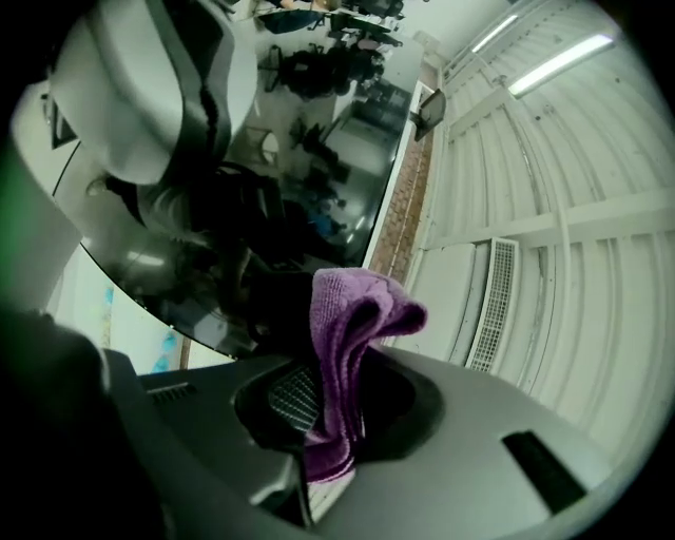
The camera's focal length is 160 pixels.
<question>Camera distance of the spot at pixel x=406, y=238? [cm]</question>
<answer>141.9 cm.</answer>
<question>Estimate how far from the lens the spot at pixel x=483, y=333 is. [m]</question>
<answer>0.649 m.</answer>
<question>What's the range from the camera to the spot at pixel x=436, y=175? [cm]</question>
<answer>151.9 cm.</answer>
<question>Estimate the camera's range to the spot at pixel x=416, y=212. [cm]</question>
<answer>148.7 cm.</answer>
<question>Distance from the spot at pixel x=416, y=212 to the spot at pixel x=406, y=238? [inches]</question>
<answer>13.2 in.</answer>
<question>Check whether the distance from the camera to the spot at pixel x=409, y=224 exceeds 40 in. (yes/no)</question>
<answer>Yes.</answer>
